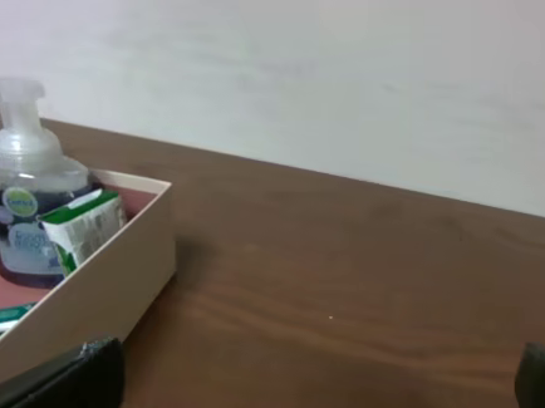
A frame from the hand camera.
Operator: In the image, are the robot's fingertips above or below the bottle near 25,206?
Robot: below
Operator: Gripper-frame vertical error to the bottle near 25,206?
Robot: 38mm down
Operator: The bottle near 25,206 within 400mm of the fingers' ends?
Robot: yep
